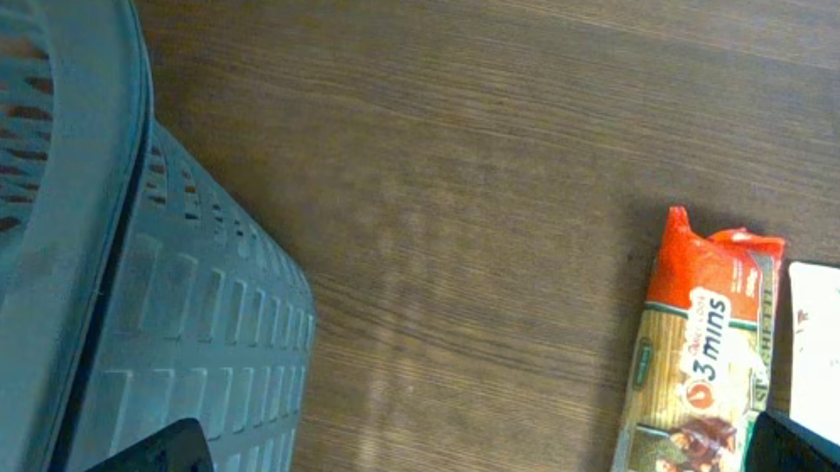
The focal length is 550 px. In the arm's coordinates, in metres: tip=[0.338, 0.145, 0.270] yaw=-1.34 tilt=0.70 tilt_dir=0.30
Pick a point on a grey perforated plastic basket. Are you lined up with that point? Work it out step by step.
Grey perforated plastic basket: at (130, 319)
Where the gripper would land, going straight down: (504, 404)
Gap right in the image: about -0.098 m
Gap up in the image: about 0.027 m
Image right, in the arm's axes = (cos(yaw), sin(yaw)) = (cos(-1.34), sin(-1.34)) = (0.229, -0.973)
Image up, in the arm's axes = (-sin(yaw), cos(yaw)) = (0.973, 0.229)
Move = gap right * image right + gap up * image up = -0.098 * (0.229, -0.973) + 0.027 * (0.973, 0.229) = (0.004, 0.102) m
Target = tip + move = (0.338, 0.145) + (0.004, 0.102) = (0.342, 0.247) m
Length of the move = sqrt(0.004^2 + 0.102^2) = 0.102 m
Lined up (within 0.02 m)? 0.102 >= 0.02, so no
